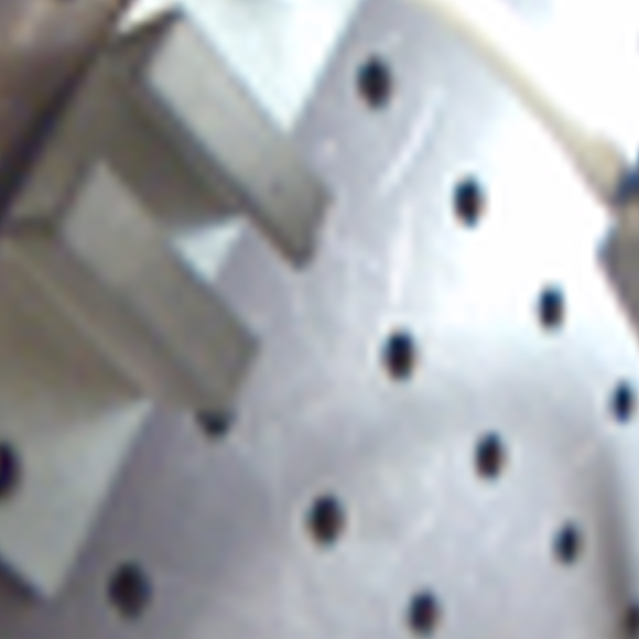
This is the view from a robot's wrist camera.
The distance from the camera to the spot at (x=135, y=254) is 134 mm.
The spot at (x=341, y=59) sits 180 mm from the camera.
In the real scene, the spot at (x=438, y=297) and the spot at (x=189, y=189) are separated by 50 mm, point to point.
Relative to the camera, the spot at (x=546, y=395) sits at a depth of 205 mm.
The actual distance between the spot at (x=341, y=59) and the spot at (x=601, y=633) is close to 100 mm.
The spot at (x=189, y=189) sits 163 mm from the camera.
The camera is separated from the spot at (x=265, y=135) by 143 mm.
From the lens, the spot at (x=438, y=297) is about 192 mm away.
